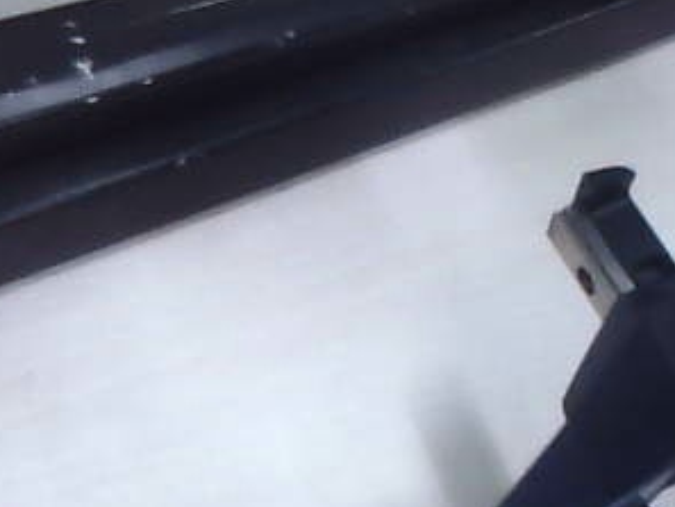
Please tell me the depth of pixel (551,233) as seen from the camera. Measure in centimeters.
Roughly 22.2 cm from the viewpoint.
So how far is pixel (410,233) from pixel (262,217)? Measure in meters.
roughly 0.041 m
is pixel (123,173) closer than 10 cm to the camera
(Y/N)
N.
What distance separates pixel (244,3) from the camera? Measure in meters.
Roughly 0.246 m from the viewpoint.
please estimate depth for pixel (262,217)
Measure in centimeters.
Roughly 28.0 cm from the viewpoint.
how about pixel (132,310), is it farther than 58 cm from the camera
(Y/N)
N.
